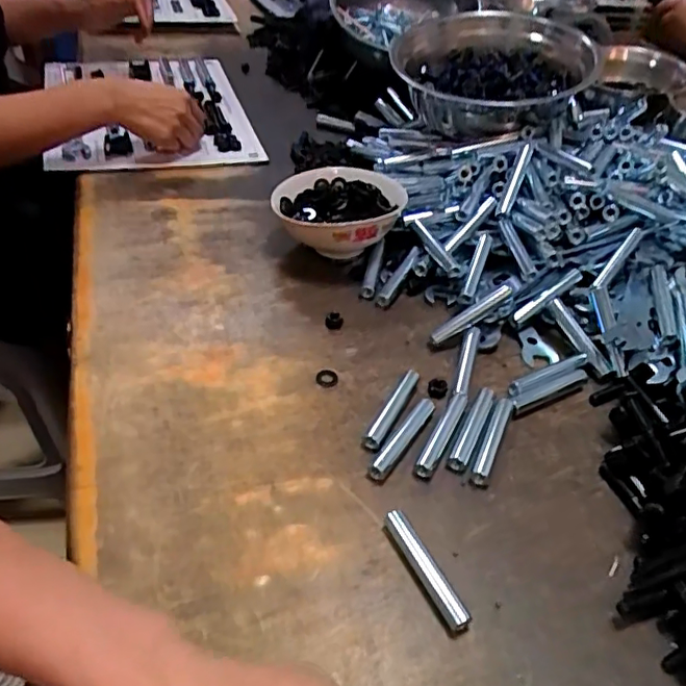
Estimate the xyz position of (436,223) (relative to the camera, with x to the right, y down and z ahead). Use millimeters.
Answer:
(107, -136, 695)

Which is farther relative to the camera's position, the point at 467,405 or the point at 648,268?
the point at 648,268

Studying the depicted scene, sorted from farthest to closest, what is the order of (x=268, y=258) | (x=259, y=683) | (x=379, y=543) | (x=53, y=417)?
(x=53, y=417), (x=268, y=258), (x=379, y=543), (x=259, y=683)

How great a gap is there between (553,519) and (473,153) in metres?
0.462

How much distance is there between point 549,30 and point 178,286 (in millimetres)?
602

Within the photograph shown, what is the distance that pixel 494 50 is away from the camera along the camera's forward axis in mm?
873

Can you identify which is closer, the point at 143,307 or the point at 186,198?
the point at 143,307

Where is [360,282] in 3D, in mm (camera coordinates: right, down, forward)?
(19, -64, 643)

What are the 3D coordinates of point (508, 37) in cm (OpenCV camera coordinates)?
(22.9, -42.0, 85.6)

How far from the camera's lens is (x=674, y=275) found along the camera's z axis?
60.6 centimetres

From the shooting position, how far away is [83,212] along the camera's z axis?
0.680 meters

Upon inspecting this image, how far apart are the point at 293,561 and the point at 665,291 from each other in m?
0.448

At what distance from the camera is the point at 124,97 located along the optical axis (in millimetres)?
725

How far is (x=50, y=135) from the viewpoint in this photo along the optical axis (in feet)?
2.309

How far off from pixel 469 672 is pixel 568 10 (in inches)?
48.84

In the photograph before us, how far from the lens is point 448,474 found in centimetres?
46.4

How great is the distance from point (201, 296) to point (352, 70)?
59.9cm

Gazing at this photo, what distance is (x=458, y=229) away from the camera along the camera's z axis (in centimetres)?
66.9

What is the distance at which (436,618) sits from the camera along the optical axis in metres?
0.379

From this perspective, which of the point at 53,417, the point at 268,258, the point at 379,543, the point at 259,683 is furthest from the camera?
the point at 53,417

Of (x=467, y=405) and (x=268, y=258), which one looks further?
(x=268, y=258)

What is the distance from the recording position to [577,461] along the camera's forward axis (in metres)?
0.493

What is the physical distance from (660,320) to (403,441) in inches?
11.43
